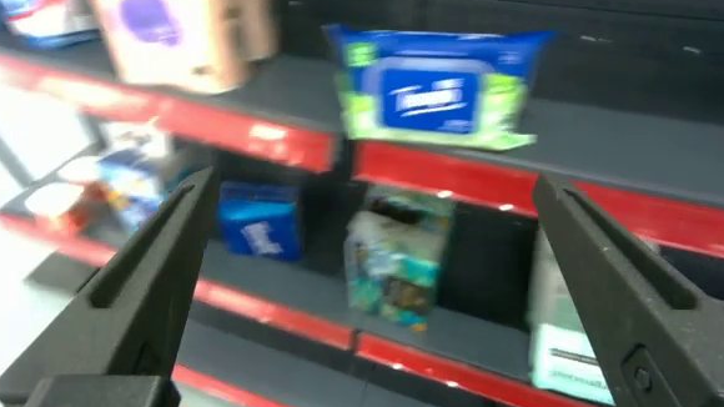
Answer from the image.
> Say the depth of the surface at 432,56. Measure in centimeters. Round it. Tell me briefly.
Close to 38 centimetres.
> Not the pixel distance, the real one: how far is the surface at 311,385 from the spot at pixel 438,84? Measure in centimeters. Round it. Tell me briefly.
Somewhere around 82 centimetres.
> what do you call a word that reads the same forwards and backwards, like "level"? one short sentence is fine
it's called a palindrome.
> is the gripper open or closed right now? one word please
open
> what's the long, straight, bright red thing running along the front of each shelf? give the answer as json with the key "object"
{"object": "shelf edge strip"}
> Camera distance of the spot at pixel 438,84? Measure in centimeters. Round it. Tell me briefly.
Looks like 38 centimetres.
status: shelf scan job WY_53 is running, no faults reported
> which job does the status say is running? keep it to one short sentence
the job running is WY_53.
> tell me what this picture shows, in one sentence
a blurry, tilted view past two dark gripper fingers of dark shelves with red front edges, holding a few packaged goods.
